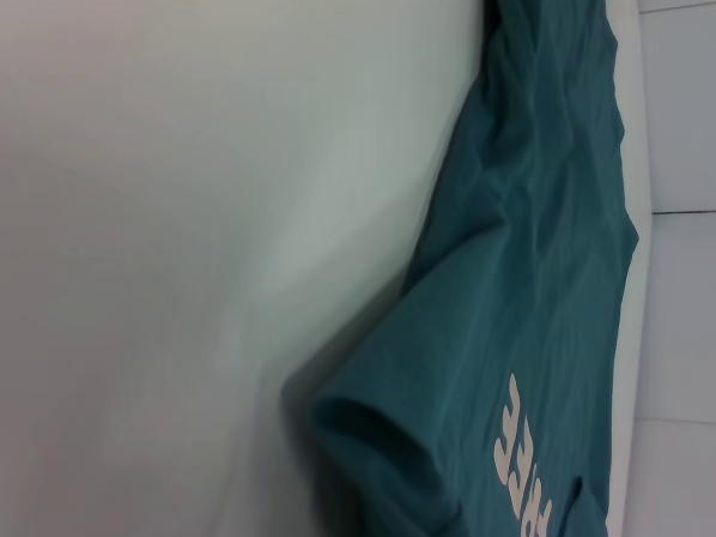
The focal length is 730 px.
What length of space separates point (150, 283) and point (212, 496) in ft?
0.17

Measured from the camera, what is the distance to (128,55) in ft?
0.44

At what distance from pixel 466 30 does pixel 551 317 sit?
0.21 metres

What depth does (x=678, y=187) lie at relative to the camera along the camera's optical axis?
46.23 inches

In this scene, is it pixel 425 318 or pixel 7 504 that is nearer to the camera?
pixel 7 504

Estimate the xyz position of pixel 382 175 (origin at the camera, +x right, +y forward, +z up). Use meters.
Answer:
(0.008, 0.241, 0.031)

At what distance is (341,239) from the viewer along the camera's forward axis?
0.21 m

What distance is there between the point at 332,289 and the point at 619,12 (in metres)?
0.70

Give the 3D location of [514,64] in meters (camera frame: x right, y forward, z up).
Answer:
(0.069, 0.324, 0.090)

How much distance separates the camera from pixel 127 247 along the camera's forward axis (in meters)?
0.13

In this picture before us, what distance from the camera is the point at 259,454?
174 millimetres

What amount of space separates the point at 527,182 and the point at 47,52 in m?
0.25

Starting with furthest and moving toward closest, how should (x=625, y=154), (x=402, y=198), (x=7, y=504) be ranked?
1. (x=625, y=154)
2. (x=402, y=198)
3. (x=7, y=504)

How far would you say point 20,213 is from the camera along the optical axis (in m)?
0.11

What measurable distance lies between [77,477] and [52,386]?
0.02 meters

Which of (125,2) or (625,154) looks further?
(625,154)

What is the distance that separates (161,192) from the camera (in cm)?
14.1

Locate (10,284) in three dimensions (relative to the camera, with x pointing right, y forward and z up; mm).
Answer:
(-53, 111, -2)

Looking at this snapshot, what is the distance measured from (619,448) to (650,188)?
0.48m

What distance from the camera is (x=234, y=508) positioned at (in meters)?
0.17

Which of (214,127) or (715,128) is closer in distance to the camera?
(214,127)

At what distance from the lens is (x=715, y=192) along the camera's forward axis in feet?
3.81

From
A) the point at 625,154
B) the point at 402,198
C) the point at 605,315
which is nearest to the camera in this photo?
the point at 402,198
